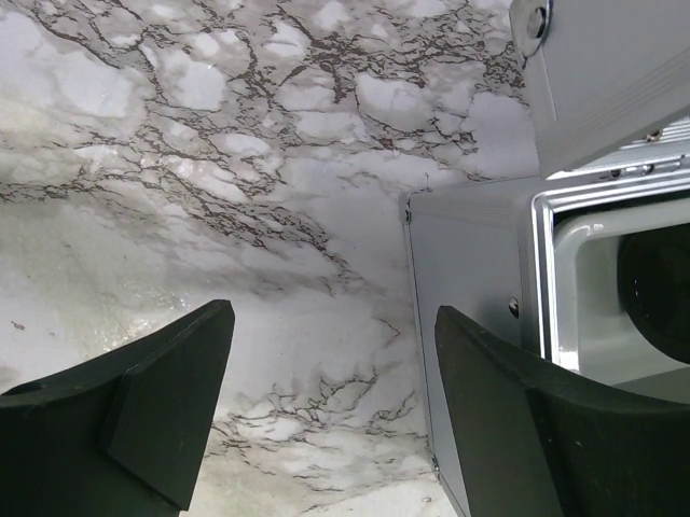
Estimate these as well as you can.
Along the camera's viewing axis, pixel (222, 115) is 194 mm out.
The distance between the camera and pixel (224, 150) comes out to 197 mm.
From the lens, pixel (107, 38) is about 182 mm away.
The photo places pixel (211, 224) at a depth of 202 mm.
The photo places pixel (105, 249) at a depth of 196 mm.
